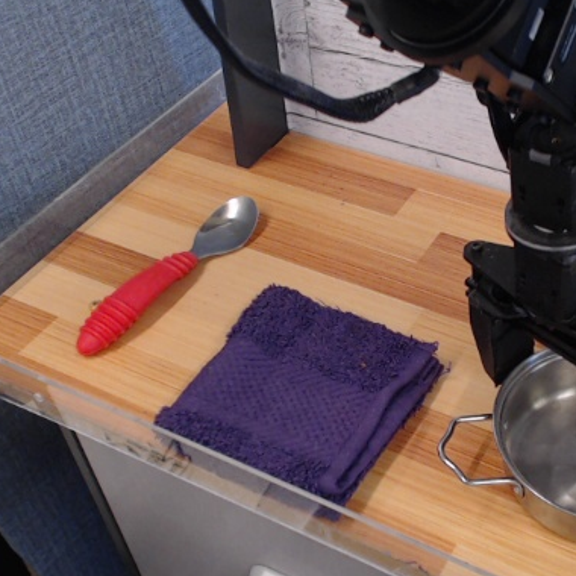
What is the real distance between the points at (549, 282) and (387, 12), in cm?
14.9
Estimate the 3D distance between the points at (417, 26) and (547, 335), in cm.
18.8
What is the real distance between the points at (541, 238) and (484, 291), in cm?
7.3
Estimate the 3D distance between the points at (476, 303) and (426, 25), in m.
0.188
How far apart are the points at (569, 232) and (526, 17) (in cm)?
9.6
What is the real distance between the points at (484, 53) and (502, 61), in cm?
2.0
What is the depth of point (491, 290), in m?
0.404
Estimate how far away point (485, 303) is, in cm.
40.1
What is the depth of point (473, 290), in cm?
40.7
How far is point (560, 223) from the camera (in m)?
0.333
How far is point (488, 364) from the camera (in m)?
0.429
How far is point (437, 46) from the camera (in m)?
0.239
